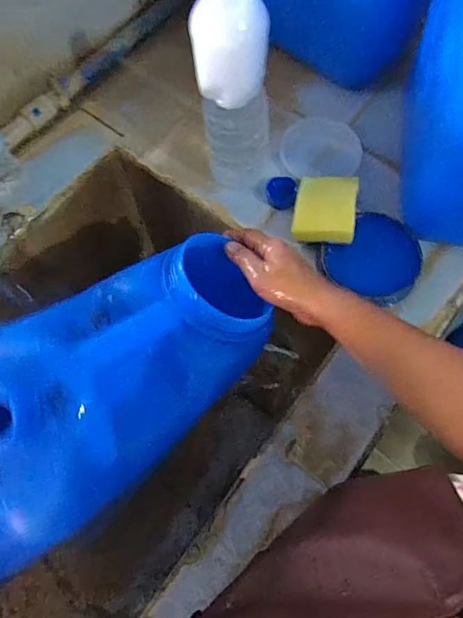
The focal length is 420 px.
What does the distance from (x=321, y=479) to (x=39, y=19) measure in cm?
68.2

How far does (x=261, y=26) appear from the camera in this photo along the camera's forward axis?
40.5 centimetres

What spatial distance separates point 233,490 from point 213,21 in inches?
18.08

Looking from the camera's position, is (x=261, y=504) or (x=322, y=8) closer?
(x=261, y=504)

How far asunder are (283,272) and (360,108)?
14.20 inches

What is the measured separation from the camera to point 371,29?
0.553m

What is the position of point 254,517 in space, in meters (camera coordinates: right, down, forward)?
(0.023, 0.212, 0.431)

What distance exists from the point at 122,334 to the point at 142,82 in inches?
18.89

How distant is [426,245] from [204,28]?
346mm

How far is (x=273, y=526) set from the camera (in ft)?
1.397

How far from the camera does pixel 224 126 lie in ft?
1.585

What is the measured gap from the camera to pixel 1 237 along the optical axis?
575 millimetres

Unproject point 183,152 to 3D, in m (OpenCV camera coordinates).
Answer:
(-0.068, -0.220, 0.596)

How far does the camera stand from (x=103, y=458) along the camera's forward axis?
30.4 centimetres

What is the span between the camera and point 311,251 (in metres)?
0.537

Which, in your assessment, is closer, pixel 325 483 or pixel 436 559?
pixel 436 559

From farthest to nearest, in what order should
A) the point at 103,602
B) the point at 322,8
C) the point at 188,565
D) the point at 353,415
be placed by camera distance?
the point at 103,602 > the point at 322,8 > the point at 353,415 > the point at 188,565

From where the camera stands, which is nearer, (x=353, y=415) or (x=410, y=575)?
(x=410, y=575)

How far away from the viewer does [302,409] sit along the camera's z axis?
470mm

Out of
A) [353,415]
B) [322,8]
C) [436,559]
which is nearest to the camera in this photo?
[436,559]

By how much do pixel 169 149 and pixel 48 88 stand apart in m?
0.200

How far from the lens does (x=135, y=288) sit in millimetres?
412

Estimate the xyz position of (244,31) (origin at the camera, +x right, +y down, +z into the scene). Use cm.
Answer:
(1.2, -26.1, 39.8)
